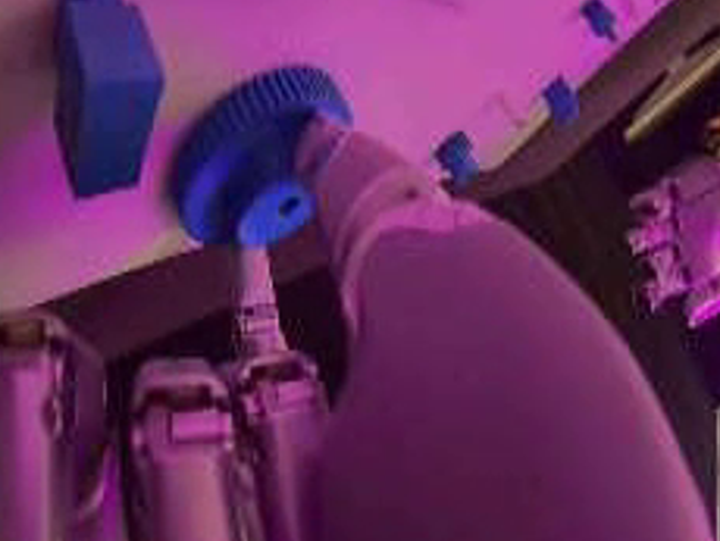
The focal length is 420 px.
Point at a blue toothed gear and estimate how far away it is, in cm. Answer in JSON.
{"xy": [255, 151], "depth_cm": 10.9}
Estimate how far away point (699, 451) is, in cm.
183.4
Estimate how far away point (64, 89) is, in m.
0.056
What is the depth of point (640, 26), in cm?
26.1
